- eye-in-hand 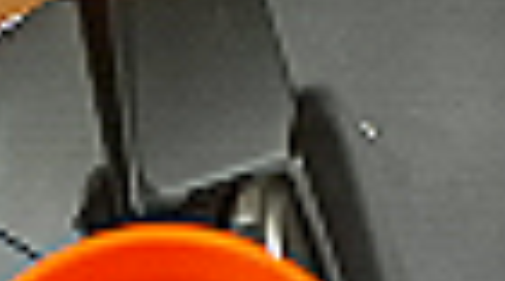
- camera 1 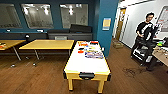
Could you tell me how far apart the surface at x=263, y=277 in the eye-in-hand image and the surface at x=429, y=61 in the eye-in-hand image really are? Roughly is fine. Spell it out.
thirty-three centimetres

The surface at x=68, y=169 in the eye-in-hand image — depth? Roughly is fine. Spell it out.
sixty centimetres

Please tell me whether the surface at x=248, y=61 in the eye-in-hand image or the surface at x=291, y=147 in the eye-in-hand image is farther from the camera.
the surface at x=248, y=61 in the eye-in-hand image

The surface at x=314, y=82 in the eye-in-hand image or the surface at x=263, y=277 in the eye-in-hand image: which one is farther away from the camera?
the surface at x=314, y=82 in the eye-in-hand image

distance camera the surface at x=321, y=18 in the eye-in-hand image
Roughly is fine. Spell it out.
forty-eight centimetres

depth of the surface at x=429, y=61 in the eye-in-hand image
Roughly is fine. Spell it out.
forty-five centimetres

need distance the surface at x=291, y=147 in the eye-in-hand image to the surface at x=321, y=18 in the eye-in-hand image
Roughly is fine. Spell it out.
ten centimetres

